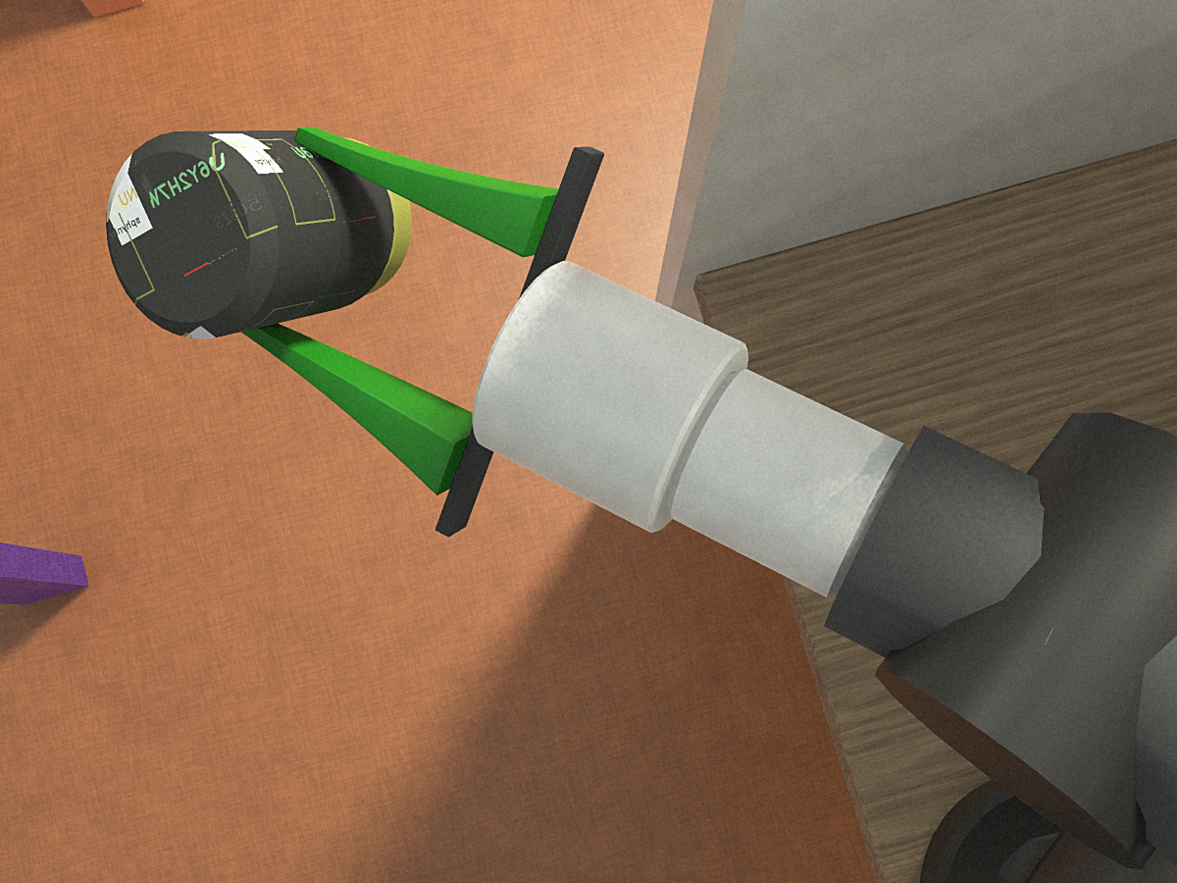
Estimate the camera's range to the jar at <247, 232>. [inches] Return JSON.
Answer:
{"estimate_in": 16.2}
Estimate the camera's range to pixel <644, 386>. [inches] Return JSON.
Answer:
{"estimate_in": 15.7}
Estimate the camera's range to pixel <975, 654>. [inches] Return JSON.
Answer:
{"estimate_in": 14.4}
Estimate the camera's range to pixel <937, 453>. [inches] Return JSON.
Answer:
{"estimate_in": 15.3}
